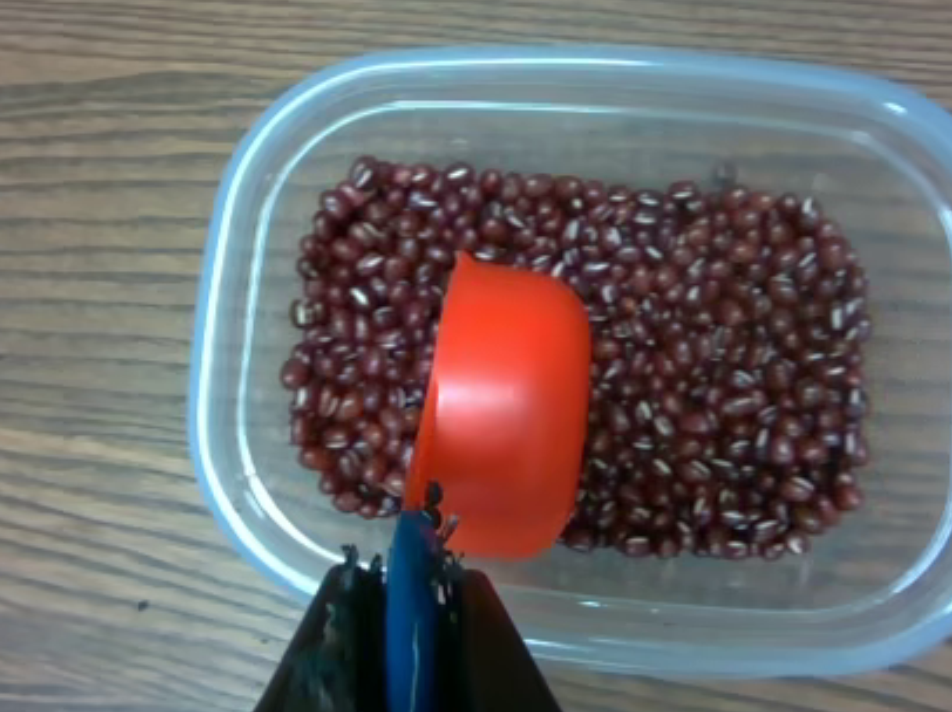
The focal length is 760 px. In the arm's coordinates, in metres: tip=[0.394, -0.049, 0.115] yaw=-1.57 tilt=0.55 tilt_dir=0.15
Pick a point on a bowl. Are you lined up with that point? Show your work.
Bowl: pixel (613, 113)
Where the gripper would land: (430, 608)
Offset right in the picture ≈ 0.032 m
Offset up in the picture ≈ 0.086 m
Picture right, in the arm's axes = (cos(yaw), sin(yaw)) = (cos(-1.57), sin(-1.57)) = (0.001, -1.000)
Picture up, in the arm's axes = (-sin(yaw), cos(yaw)) = (1.000, 0.001)
Move = offset right * picture right + offset up * picture up = 0.032 * (0.001, -1.000) + 0.086 * (1.000, 0.001) = (0.086, -0.032) m
New position = tip + move = (0.394, -0.049) + (0.086, -0.032) = (0.480, -0.081) m
Distance to move = sqrt(0.086^2 + (-0.032)^2) = 0.092 m
Lined up (within 0.02 m)? 0.092 >= 0.02, so no
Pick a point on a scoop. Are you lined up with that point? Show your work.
Scoop: pixel (498, 450)
Where the gripper would land: (430, 608)
Offset right in the picture ≈ 0.008 m
Offset up in the picture ≈ 0.018 m
Picture right, in the arm's axes = (cos(yaw), sin(yaw)) = (cos(-1.57), sin(-1.57)) = (0.001, -1.000)
Picture up, in the arm's axes = (-sin(yaw), cos(yaw)) = (1.000, 0.001)
Move = offset right * picture right + offset up * picture up = 0.008 * (0.001, -1.000) + 0.018 * (1.000, 0.001) = (0.018, -0.008) m
New position = tip + move = (0.394, -0.049) + (0.018, -0.008) = (0.412, -0.057) m
Distance to move = sqrt(0.018^2 + (-0.008)^2) = 0.01970 m
Lined up (within 0.02 m)? 0.01970 < 0.02, so yes
